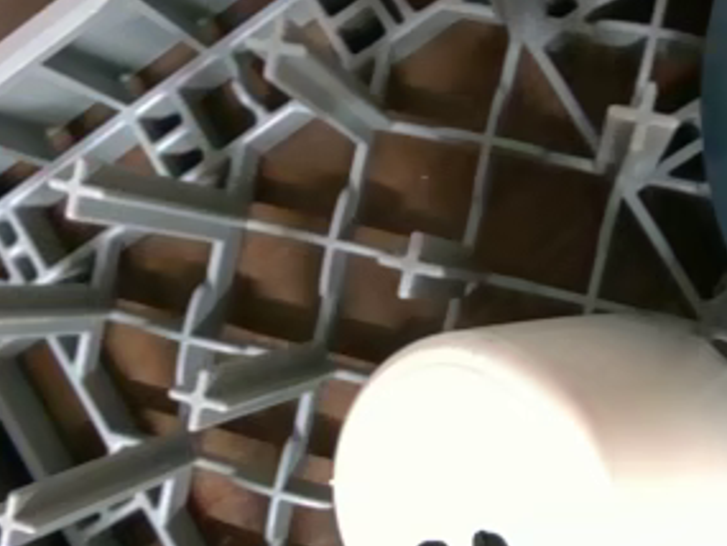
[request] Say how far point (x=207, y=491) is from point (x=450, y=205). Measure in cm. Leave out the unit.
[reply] 12.2
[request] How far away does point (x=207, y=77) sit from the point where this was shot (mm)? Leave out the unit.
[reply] 266
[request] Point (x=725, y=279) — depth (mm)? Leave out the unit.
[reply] 227
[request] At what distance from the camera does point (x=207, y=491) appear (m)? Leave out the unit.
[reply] 0.274
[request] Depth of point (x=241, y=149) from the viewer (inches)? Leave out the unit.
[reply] 10.2
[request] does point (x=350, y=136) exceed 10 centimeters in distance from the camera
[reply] yep
